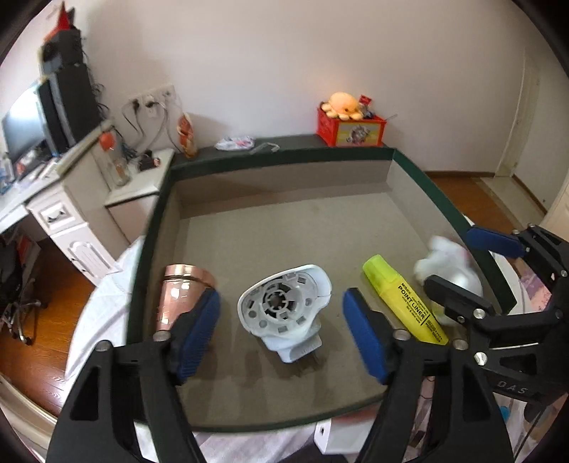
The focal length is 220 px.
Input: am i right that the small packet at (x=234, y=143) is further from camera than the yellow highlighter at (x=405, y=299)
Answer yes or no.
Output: yes
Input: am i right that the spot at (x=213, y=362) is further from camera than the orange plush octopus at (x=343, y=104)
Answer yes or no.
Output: no
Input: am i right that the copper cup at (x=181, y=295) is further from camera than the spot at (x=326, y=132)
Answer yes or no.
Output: no
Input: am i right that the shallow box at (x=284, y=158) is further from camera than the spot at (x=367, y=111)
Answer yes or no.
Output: no
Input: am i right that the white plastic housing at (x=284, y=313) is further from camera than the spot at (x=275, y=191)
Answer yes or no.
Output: no
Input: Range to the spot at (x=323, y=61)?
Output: 83.6cm from the camera.
